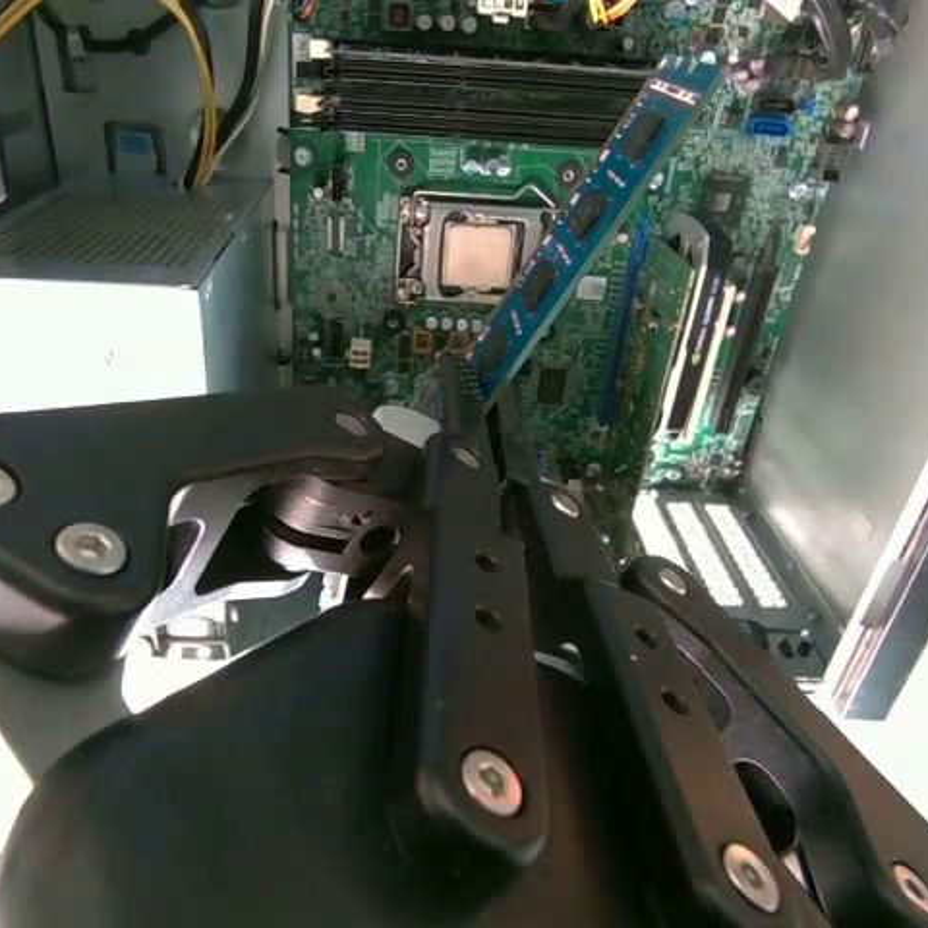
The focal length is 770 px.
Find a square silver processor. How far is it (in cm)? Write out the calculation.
Pixel: (463, 242)
Edges: (473, 196), (473, 302)
Apparent size = 302 - 196 = 106 px
Physical size ≈ 4.8 cm
Distance = focal length × physical size / apparent size = 770 × 4.8 / 106 = 34.9 cm
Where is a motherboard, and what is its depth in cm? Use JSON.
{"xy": [449, 120], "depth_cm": 32.6}
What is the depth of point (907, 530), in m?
0.256
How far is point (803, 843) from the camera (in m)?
0.090
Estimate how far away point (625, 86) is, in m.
0.314
